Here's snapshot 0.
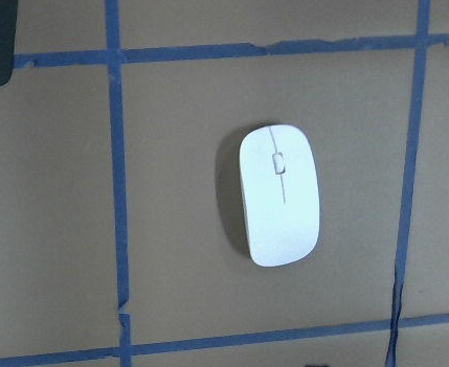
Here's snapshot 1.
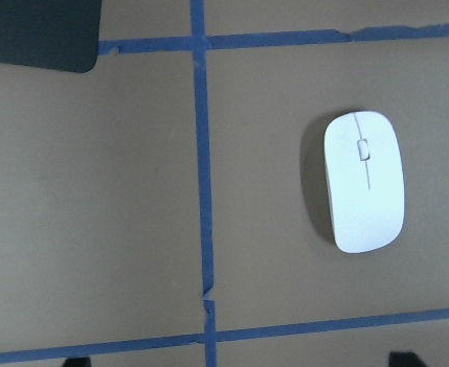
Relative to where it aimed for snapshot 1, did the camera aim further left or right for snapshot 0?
Right

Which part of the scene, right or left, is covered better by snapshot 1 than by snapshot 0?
Left

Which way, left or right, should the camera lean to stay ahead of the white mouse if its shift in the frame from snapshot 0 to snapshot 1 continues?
Right

